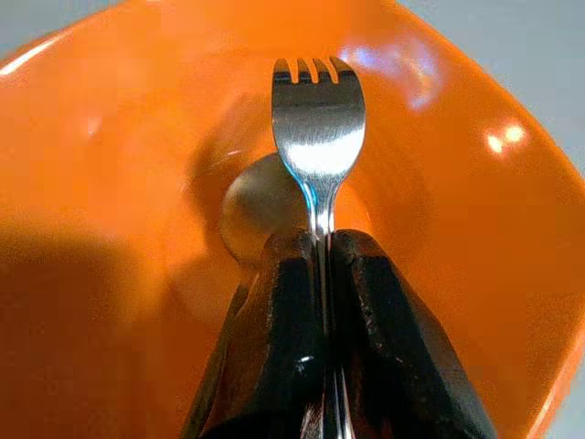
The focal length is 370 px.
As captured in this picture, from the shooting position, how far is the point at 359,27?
13.3 cm

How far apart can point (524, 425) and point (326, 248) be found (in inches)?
2.43

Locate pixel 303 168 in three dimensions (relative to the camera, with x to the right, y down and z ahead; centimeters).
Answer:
(0.3, -1.4, 10.7)

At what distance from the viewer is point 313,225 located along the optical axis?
10.3 centimetres

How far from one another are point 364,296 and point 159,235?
10.8cm

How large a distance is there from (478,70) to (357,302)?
11.5 cm

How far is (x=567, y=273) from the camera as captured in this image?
10.8 centimetres

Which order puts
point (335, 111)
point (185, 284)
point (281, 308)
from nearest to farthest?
point (281, 308)
point (335, 111)
point (185, 284)

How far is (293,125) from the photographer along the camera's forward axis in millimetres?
108

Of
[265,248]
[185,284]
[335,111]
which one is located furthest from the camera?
[185,284]

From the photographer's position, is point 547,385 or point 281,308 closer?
point 281,308

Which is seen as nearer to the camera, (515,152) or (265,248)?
(265,248)

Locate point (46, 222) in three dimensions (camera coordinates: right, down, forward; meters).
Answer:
(-0.083, 0.002, 0.125)

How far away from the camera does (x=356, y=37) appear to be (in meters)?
0.14

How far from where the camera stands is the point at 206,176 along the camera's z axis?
0.16 m

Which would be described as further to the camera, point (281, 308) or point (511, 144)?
point (511, 144)

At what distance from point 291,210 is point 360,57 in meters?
0.06

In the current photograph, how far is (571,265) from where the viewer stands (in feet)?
0.35

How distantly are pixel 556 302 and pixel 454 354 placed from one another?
0.06m

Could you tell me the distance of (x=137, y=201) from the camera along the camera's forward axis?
0.487 feet

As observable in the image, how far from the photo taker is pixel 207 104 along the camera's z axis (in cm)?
15.3

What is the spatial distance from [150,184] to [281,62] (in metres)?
0.07

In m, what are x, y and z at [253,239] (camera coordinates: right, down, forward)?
(-0.014, 0.008, 0.135)
